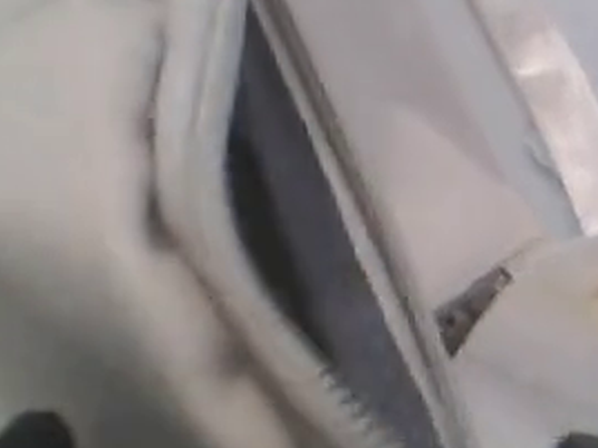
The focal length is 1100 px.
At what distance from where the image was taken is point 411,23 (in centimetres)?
33.3

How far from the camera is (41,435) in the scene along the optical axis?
0.11 meters

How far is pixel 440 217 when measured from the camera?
0.32m

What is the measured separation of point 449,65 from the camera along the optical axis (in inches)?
13.19

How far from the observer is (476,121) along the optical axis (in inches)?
13.16

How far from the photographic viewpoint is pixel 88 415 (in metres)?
0.12
